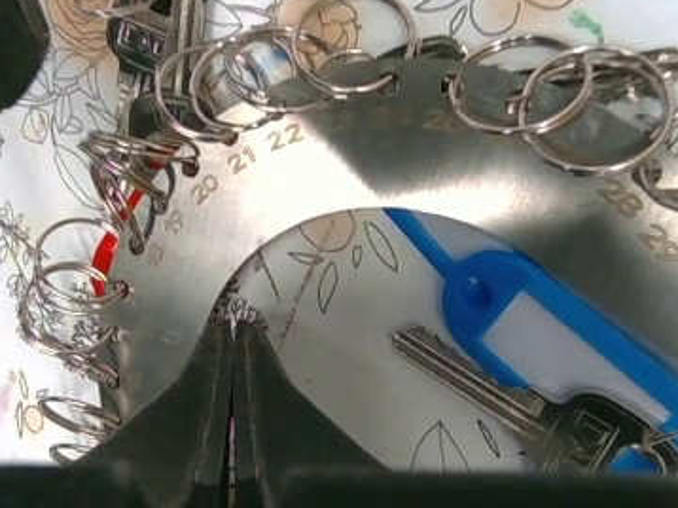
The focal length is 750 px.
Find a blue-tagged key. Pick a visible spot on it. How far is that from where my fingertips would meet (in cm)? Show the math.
Where the fingertips would meet: at (234, 339), depth ≈ 14.9 cm
Blue-tagged key: at (516, 321), depth ≈ 13.1 cm
Forward = object depth - fingertip depth = 13.1 - 14.9 = -1.8 cm
Right of the fingertips ≈ 5.0 cm
Down from the fingertips ≈ -0.5 cm
Straight-line distance = √(forward² + right² + down²) = √((-1.8)² + 5.0² + (-0.5)²) = 5.3 cm
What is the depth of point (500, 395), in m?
0.138
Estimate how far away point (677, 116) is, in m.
0.120
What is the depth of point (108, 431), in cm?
18.9
